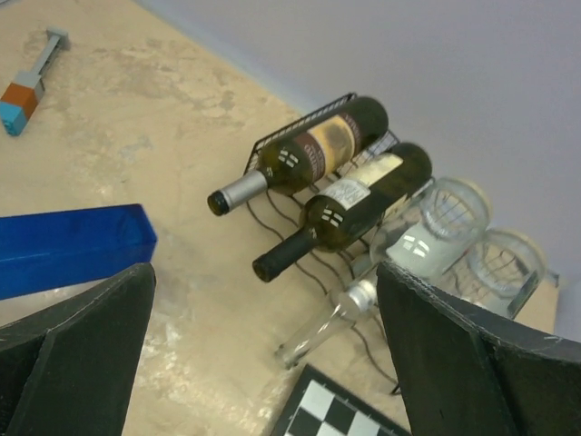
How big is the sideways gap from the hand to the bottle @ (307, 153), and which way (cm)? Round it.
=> right 5 cm
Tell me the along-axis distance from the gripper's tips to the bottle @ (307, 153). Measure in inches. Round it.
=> about 12 in
